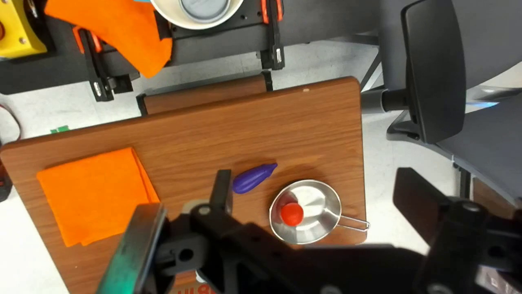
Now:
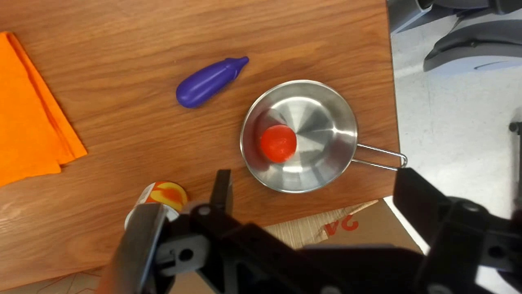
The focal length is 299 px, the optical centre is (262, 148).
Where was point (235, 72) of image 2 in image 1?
[269, 173]
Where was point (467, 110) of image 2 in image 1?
[423, 152]
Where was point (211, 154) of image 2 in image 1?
[246, 218]
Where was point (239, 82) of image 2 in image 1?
[269, 176]
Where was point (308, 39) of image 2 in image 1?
[314, 153]
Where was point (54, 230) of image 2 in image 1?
hidden
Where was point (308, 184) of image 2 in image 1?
[309, 239]
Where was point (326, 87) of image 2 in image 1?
[323, 183]
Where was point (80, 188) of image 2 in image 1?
hidden
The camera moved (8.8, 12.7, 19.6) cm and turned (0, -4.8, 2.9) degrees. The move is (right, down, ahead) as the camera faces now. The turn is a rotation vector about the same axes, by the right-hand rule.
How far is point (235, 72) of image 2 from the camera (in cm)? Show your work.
Match in image 1: (269, 173)
Lens distortion: small
Corrected for the turn = (269, 173) rotated by (0, 4.8, -2.9) degrees = (295, 172)
Parallax in y = 172 - 72 = 100 px
Pixels from centre = 172 - 148 = 24 px
Depth = (focal length * move down - pixels from centre * move ahead) / parallax = (299 * 12.7 - 24 * 19.6) / 100 = (3797.3 - 470.4) / 100 = 3326.9 / 100 = 33.3 cm
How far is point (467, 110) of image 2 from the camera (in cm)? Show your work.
Match in image 1: (423, 152)
Lens distortion: small
Corrected for the turn = (423, 152) rotated by (0, 4.8, -2.9) degrees = (457, 143)
Parallax in y = 143 - 110 = 33 px
Pixels from centre = 143 - 148 = -5 px
Depth = (focal length * move down - pixels from centre * move ahead) / parallax = (299 * 12.7 - (-5) * 19.6) / 33 = (3797.3 - (-98)) / 33 = 3895.3 / 33 = 118.0 cm
